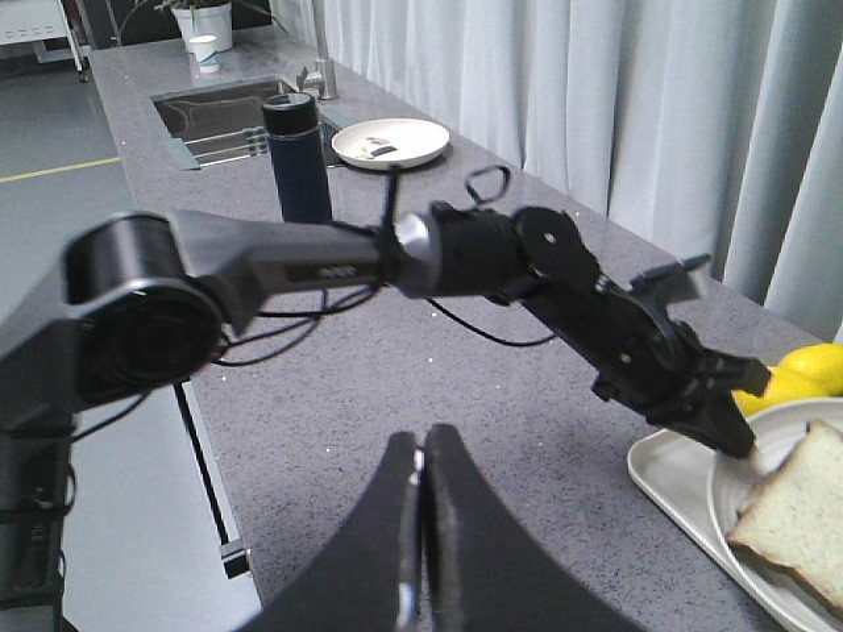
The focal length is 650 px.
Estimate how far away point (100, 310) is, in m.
0.312
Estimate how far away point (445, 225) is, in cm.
41.3
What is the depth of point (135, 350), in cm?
32.6
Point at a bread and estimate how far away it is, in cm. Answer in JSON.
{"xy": [788, 529], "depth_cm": 46.0}
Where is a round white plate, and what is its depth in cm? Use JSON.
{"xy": [382, 144], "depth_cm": 126.5}
